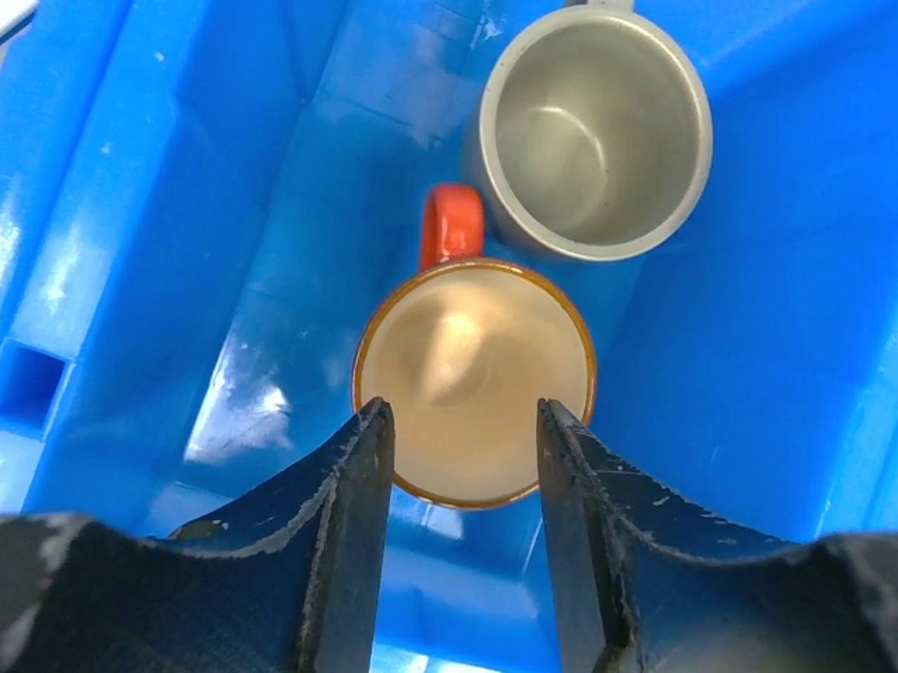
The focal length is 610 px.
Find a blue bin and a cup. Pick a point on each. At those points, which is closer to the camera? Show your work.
Blue bin: at (216, 143), depth ≈ 11.7 cm
Cup: at (477, 347), depth ≈ 16.7 cm
Comparison: 11.7 < 16.7
Closer to the camera: blue bin
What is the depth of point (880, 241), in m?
0.12
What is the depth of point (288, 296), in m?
0.20
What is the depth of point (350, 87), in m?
0.20
